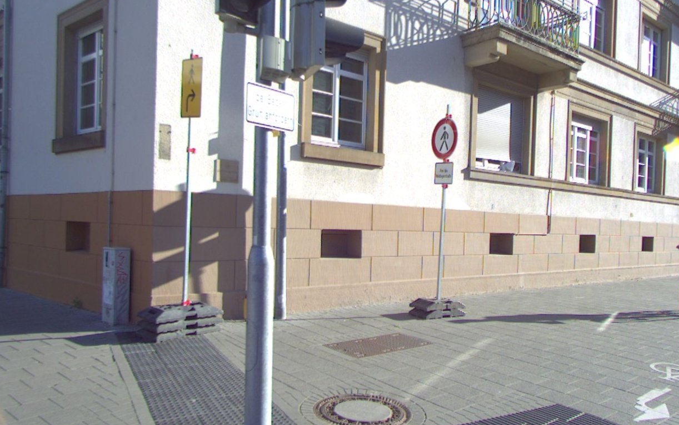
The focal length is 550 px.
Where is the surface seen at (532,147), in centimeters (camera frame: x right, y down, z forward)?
(413, -133, 1181)

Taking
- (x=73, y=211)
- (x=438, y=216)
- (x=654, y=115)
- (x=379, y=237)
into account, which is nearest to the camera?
(x=73, y=211)

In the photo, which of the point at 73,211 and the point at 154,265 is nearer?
the point at 154,265

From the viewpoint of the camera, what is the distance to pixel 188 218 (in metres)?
6.89

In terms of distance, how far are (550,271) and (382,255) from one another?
17.1ft

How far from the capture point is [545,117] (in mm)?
12094

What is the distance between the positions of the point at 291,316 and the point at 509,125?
263 inches

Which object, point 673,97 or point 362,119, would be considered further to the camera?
point 673,97

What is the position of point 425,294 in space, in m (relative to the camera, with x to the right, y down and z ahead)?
(1.53, 1.39, 9.62)

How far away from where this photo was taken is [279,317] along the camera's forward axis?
729 centimetres

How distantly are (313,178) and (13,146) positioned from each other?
558 centimetres

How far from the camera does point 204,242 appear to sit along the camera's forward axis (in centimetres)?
703

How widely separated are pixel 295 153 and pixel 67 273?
3.79m

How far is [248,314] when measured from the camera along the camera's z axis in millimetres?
7384

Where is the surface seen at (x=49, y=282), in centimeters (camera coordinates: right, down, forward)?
(-447, 105, 857)

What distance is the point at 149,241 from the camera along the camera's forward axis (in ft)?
22.0

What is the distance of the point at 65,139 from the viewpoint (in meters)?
8.14

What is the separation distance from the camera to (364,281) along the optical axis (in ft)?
28.6

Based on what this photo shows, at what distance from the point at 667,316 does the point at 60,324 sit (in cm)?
873

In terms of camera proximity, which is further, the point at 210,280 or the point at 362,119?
the point at 362,119

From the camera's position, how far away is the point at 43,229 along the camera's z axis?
881 cm

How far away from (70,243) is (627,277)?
13.1 metres

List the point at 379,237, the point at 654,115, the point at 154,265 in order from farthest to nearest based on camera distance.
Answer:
the point at 654,115 → the point at 379,237 → the point at 154,265
